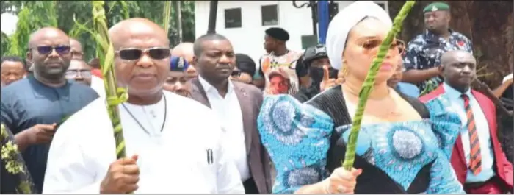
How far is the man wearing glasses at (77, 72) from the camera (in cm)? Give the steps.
Opposite edges: (66, 70), (91, 78)
Physical size ≈ 19.8 cm
Size in pixels = √((91 − 66)² + (78 − 70)²) = 26 px
Focal length ≈ 930 px
Distance = focal length × physical size / size in pixels = 930 × 19.8 / 26 = 708.2 cm
